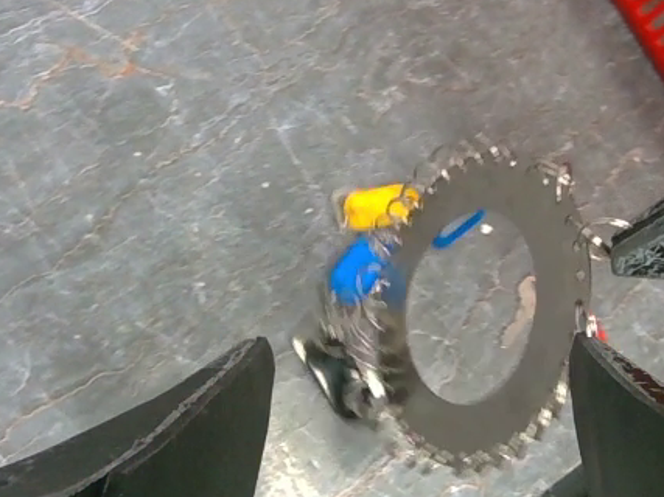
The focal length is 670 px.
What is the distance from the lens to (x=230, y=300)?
335 mm

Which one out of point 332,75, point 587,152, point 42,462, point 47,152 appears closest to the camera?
point 42,462

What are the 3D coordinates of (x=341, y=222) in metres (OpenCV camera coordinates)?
(0.006, -0.014, 0.366)

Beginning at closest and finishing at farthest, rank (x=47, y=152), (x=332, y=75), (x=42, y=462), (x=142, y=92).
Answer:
(x=42, y=462) → (x=47, y=152) → (x=142, y=92) → (x=332, y=75)

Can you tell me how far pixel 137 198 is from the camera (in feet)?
1.099

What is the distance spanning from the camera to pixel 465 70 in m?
0.437

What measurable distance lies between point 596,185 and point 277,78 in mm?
229

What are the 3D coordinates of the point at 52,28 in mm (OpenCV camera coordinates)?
(-132, -105, 347)

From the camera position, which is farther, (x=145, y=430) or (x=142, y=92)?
(x=142, y=92)

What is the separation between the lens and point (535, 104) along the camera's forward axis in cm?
45.1

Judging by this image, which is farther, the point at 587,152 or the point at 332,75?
the point at 587,152

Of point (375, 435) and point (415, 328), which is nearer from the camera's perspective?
point (375, 435)

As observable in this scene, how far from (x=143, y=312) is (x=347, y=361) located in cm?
9.9

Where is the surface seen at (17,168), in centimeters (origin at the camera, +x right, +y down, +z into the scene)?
(-13.7, -3.5, 32.1)

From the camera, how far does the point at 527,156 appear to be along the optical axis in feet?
1.422

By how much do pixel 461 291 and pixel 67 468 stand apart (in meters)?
0.317

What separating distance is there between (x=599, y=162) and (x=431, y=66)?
14.0 centimetres

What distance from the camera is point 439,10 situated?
1.459 feet

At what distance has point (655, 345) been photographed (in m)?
0.425

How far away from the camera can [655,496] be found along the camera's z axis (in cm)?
8.9

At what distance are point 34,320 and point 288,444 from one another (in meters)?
0.123

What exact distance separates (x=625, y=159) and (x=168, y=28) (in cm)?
31.8

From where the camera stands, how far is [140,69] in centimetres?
35.6
